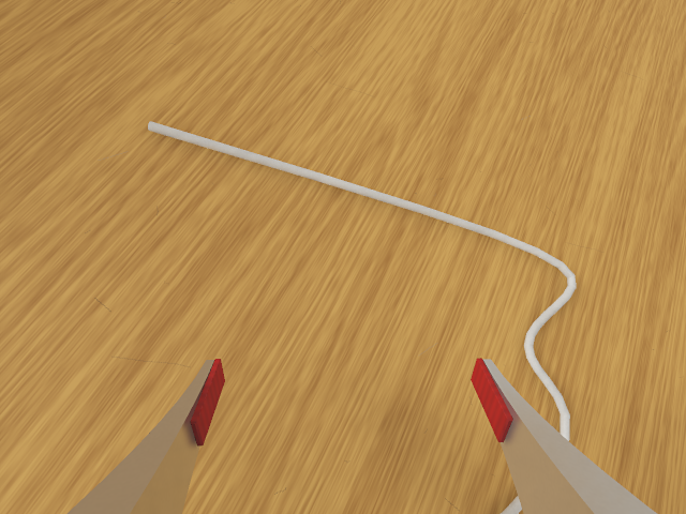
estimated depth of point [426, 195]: 0.203 meters
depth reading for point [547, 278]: 0.210 meters
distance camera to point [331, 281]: 0.174 meters
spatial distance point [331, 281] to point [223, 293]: 0.052 meters
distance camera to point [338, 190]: 0.189 meters
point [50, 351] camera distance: 0.137 meters
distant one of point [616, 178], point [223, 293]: Point [616, 178]
